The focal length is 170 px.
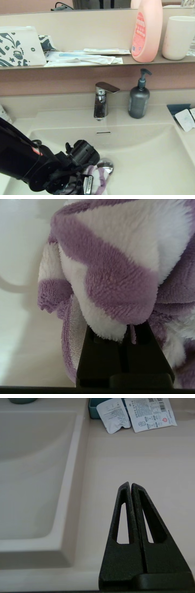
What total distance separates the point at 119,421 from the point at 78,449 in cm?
17.0

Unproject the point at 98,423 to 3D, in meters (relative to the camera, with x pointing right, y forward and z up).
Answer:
(0.004, 0.462, 0.190)

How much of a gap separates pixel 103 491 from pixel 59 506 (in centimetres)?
10.1

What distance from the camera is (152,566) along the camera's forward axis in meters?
0.068

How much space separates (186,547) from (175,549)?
8.02 inches

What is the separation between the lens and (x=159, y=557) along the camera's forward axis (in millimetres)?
71

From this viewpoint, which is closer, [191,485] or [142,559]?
[142,559]

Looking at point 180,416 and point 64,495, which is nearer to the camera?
point 64,495

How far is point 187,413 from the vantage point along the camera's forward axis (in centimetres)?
47.0

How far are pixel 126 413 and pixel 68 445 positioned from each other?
0.185m

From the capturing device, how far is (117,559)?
0.074 metres

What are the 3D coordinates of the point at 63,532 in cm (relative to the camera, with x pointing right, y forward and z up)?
(-4.3, 22.8, -4.8)

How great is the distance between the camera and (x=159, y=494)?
30.7 cm

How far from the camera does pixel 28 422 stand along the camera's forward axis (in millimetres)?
425

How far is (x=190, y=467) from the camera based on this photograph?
1.120 feet

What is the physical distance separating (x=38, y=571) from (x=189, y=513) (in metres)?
0.252

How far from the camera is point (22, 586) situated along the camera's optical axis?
0.794ft

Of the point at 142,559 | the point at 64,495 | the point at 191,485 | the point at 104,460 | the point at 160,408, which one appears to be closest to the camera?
the point at 142,559

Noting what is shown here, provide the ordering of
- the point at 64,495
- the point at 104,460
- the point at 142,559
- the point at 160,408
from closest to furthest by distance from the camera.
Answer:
the point at 142,559 < the point at 64,495 < the point at 104,460 < the point at 160,408

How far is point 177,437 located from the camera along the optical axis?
40.5cm

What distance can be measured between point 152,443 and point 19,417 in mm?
314

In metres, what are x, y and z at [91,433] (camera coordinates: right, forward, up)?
(-0.015, 0.439, 0.154)
